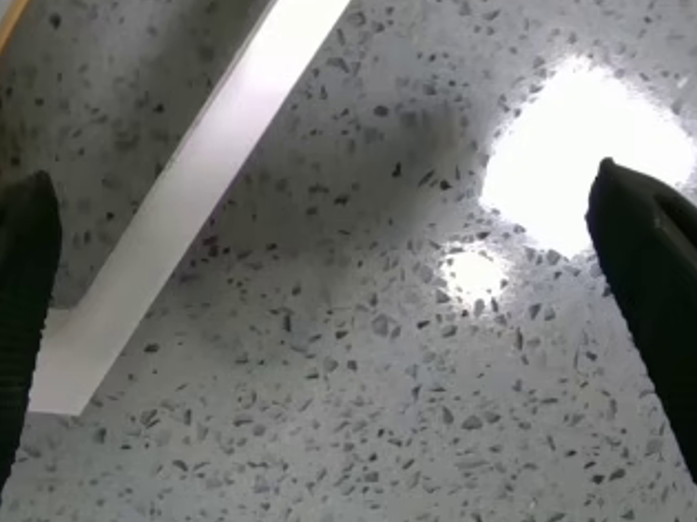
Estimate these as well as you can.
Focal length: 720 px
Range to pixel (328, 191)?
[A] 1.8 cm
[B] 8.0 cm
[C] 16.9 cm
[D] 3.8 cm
[C]
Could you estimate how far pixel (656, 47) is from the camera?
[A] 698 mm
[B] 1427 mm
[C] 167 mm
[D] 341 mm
[C]
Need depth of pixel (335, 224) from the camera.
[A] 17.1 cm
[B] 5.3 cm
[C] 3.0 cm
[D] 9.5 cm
[A]
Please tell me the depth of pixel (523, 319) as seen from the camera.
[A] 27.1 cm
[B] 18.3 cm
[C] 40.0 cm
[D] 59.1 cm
[B]
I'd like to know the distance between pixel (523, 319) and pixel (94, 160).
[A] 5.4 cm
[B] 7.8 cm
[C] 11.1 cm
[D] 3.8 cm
[C]
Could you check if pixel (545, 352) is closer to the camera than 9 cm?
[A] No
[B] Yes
[A]
